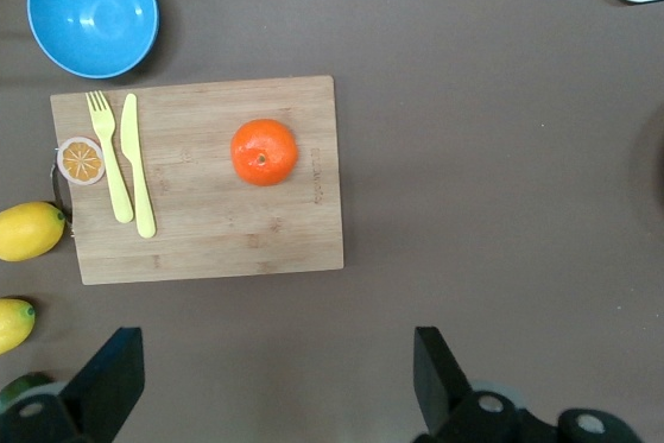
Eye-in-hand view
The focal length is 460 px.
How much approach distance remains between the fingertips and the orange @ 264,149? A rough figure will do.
I'd say 13 in.

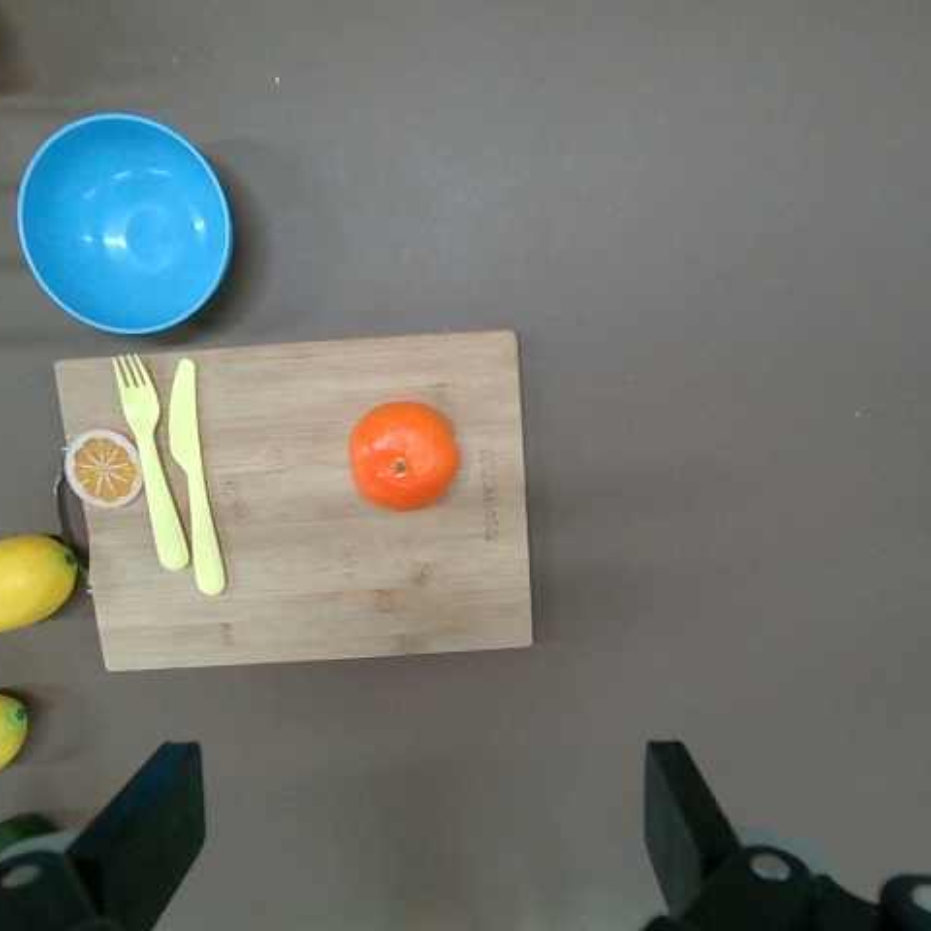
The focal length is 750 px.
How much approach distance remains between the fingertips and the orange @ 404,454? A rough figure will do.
I'd say 13 in.

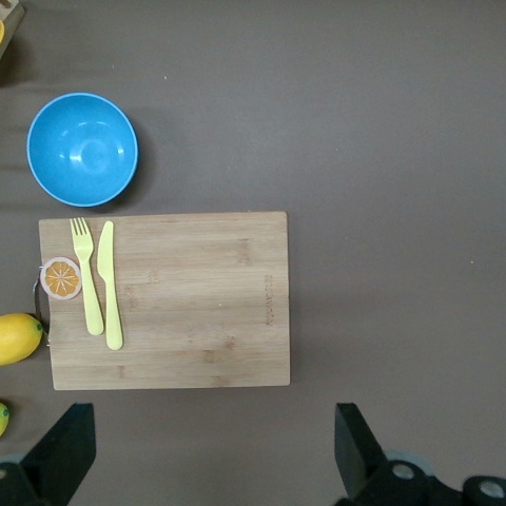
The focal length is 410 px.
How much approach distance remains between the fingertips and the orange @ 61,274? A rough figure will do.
I'd say 15 in.

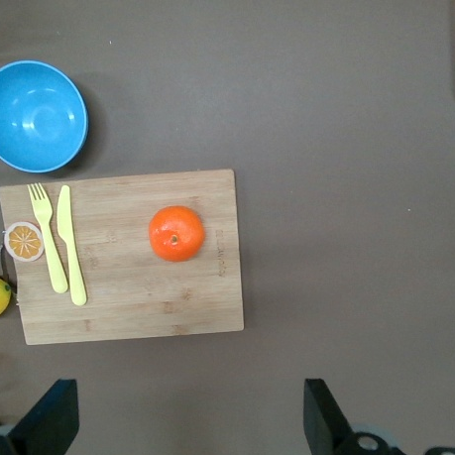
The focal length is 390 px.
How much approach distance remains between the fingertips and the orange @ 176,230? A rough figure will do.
I'd say 13 in.

